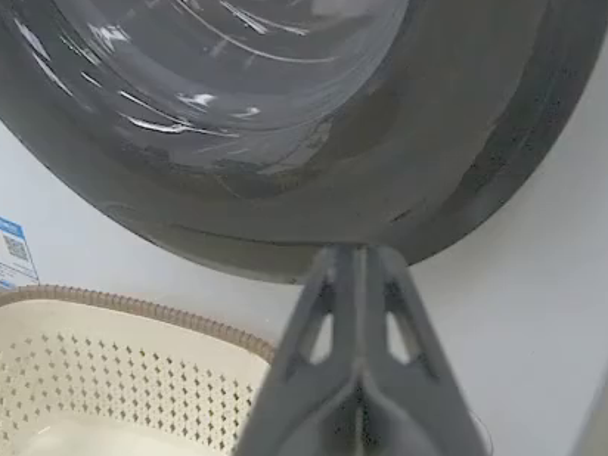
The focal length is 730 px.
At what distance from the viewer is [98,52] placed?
563 mm

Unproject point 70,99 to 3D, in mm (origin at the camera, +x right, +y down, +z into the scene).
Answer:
(-169, -93, 550)

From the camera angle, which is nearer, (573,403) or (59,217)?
(573,403)

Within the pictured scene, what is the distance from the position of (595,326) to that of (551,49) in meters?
0.22

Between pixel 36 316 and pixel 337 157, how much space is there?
365 mm

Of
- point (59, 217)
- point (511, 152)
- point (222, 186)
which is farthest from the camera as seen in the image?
point (59, 217)

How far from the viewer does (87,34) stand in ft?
1.85

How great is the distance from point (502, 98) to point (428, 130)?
4.8 centimetres

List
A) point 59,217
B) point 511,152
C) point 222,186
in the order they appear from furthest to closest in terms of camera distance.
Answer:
point 59,217 → point 222,186 → point 511,152

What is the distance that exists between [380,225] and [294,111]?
0.11 metres

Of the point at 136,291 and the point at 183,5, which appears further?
the point at 136,291

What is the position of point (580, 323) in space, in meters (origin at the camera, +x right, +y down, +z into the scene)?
(0.188, 0.064, 0.477)

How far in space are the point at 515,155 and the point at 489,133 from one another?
1.8 cm

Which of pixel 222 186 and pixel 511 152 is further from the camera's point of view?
pixel 222 186

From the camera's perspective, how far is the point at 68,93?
0.55m

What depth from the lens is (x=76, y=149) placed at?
0.56m

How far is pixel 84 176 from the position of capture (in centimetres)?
57.0

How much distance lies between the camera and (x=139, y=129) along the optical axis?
21.21 inches

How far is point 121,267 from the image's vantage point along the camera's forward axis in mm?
695

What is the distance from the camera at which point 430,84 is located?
38.6 centimetres

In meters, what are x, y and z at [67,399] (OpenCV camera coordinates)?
(-0.229, 0.167, 0.707)

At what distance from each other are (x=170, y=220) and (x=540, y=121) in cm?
28.7

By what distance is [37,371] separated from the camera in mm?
689
